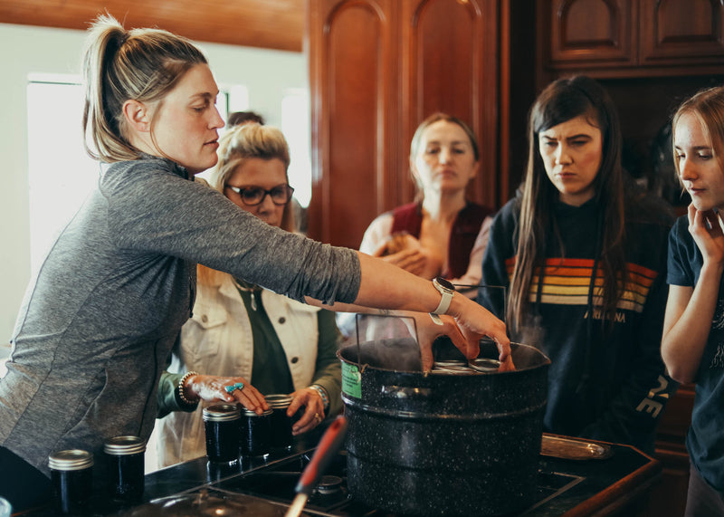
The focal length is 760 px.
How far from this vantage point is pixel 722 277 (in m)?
1.55

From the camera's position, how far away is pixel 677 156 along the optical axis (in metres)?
1.56

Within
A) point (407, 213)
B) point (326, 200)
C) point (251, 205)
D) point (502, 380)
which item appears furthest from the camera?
point (326, 200)

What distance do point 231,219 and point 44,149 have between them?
259cm

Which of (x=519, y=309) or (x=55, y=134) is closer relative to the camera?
(x=519, y=309)

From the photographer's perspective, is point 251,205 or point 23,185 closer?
point 251,205

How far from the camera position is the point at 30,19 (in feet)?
10.5

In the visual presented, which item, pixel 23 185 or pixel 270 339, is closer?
pixel 270 339

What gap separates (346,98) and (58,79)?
4.26 ft

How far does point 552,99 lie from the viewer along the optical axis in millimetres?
1953

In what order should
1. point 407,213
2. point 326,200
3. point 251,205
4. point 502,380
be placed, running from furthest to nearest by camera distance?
point 326,200 → point 407,213 → point 251,205 → point 502,380

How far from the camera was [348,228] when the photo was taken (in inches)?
126

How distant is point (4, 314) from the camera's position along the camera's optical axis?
321 centimetres

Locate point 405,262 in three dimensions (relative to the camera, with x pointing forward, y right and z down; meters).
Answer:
(2.26, 0.13, 0.01)

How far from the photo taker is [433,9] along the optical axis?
2990mm

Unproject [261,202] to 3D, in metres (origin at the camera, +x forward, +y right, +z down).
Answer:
(1.85, -0.25, -0.14)

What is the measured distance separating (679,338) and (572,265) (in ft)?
1.52

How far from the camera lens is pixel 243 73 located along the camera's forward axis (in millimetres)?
3809

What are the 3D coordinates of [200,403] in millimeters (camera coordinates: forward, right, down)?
(1845, -394, 353)

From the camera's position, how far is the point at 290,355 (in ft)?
6.14

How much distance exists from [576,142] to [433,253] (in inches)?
27.6

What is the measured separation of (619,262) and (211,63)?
7.66 feet

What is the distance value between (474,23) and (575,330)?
1511 mm
